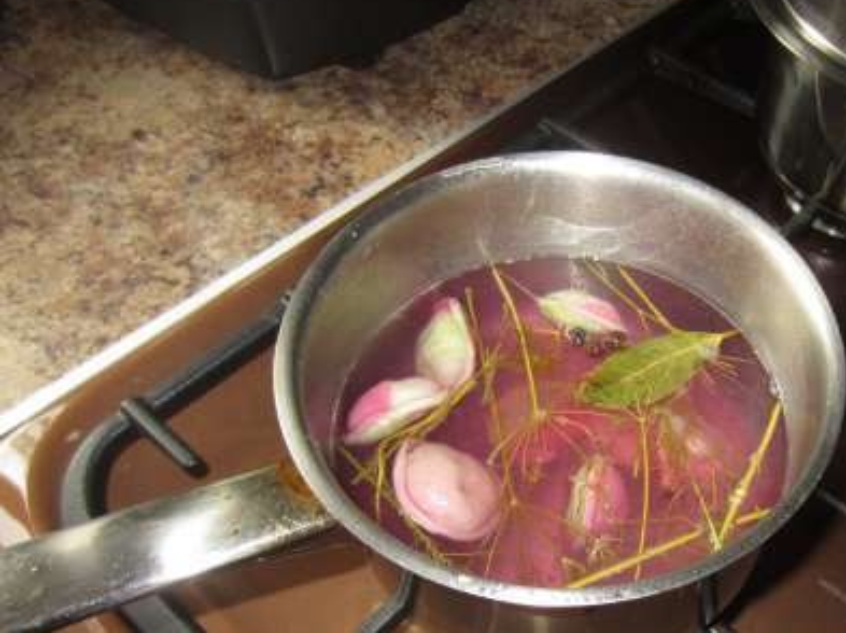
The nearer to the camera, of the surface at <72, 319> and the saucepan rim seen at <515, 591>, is the saucepan rim seen at <515, 591>.
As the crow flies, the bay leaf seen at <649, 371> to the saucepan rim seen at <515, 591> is 10.8 cm.
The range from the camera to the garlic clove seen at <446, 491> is 41.8 cm.
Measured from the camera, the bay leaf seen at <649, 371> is 45.5 cm away.
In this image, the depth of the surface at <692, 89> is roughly 57.2 cm.
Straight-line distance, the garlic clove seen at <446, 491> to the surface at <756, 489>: 9.1 cm.
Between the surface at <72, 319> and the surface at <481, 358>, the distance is 13.4 cm.
